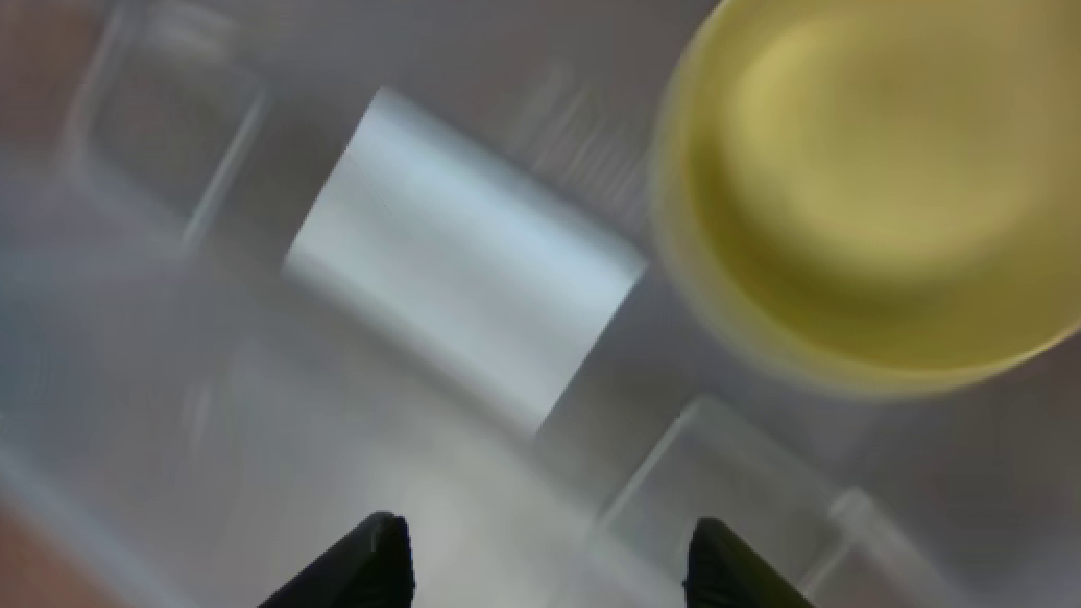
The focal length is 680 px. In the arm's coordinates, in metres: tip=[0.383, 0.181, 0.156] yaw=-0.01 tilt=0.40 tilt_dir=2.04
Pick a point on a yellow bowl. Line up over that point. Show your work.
Yellow bowl: at (929, 168)
Going straight down, the gripper lands at: (625, 382)
Error right in the picture ≈ 0.100 m
Error up in the picture ≈ 0.076 m
Picture right, in the arm's axes = (cos(yaw), sin(yaw)) = (cos(-0.01), sin(-0.01)) = (1.000, -0.010)
Picture up, in the arm's axes = (-sin(yaw), cos(yaw)) = (0.010, 1.000)
Move = error right × picture right + error up × picture up = 0.100 × (1.000, -0.010) + 0.076 × (0.010, 1.000) = (0.101, 0.075) m
New position = tip + move = (0.383, 0.181) + (0.101, 0.075) = (0.484, 0.256) m
Length of the move = √(0.101² + 0.075²) = 0.126 m
Lined up before the move (within 0.02 m)? 0.126 ≥ 0.02, so no
